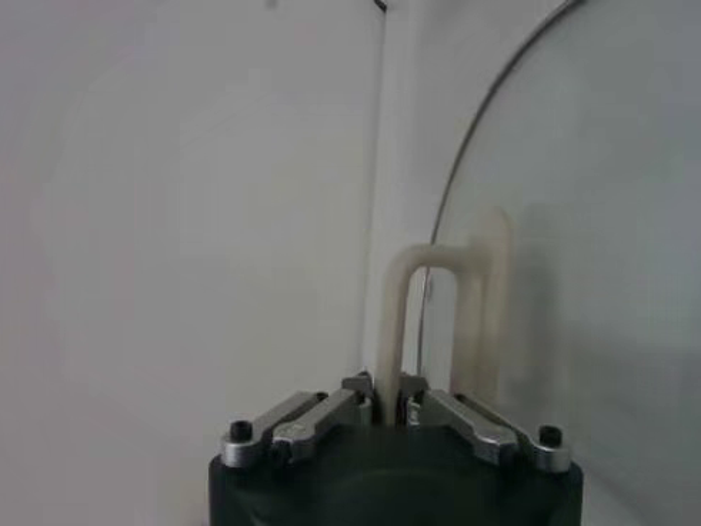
### What's the range from the camera to point (163, 295)?
547 mm

### Of point (570, 173) and point (640, 25), which has the smaller depth?
point (640, 25)

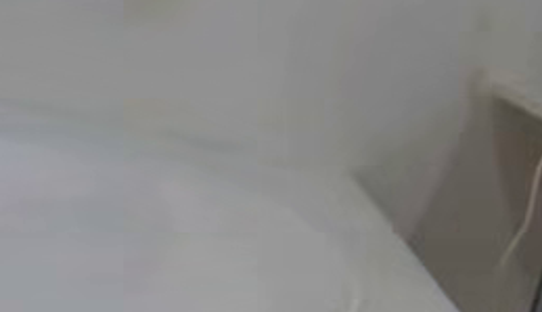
### What's the range from the camera to the flat white plate located at (57, 262)?
433 mm

### Of point (99, 195) and point (438, 281), which has the smaller depth?
point (99, 195)

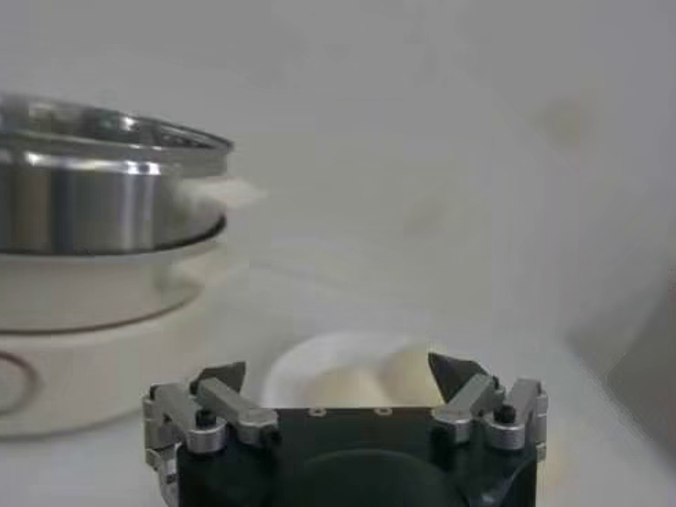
### What's the range from the camera to point (603, 115)?
648 mm

